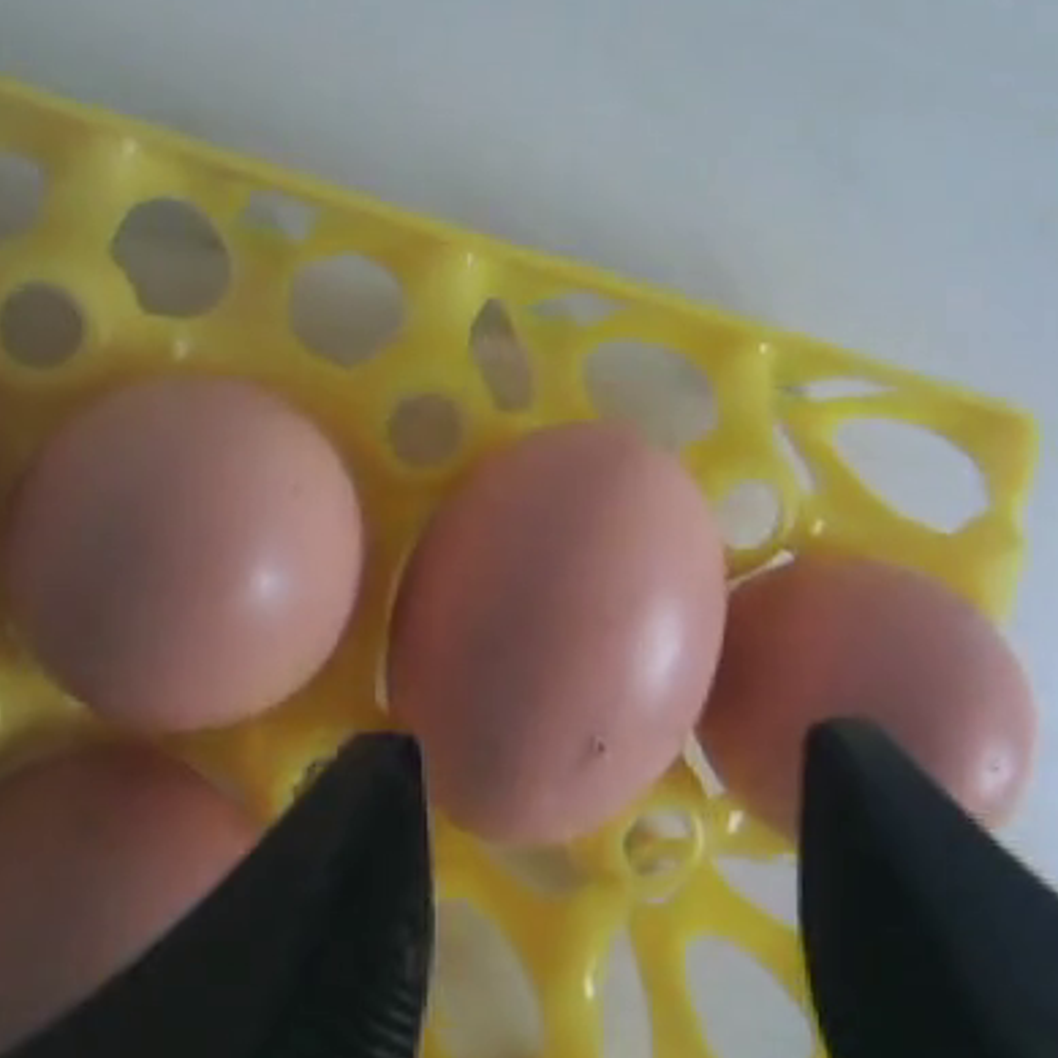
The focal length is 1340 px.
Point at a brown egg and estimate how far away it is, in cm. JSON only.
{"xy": [558, 616], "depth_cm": 14.9}
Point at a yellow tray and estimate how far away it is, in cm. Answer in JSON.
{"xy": [88, 248], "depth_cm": 16.6}
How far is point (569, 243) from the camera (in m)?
0.224
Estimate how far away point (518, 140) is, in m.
0.220
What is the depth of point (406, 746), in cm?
11.3
